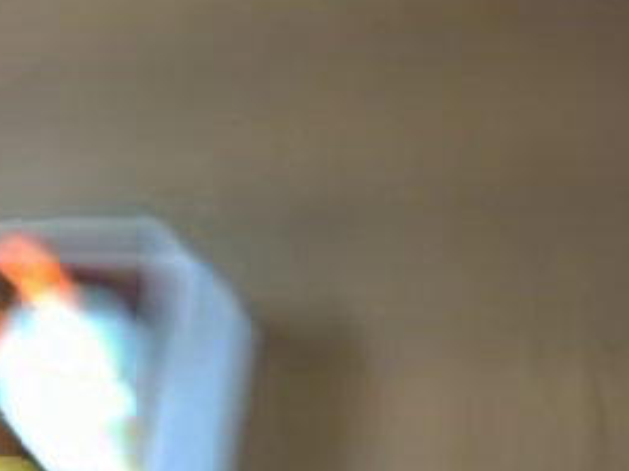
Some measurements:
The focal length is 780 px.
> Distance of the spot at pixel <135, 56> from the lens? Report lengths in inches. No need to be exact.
20 inches
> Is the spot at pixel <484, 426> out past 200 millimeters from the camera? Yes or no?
yes
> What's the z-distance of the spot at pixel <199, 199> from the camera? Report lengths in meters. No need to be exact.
0.45 meters
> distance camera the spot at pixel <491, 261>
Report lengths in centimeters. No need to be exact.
38 centimeters
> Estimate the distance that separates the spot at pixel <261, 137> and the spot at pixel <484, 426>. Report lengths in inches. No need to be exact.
8 inches
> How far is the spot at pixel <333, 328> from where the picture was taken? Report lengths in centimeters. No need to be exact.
39 centimeters
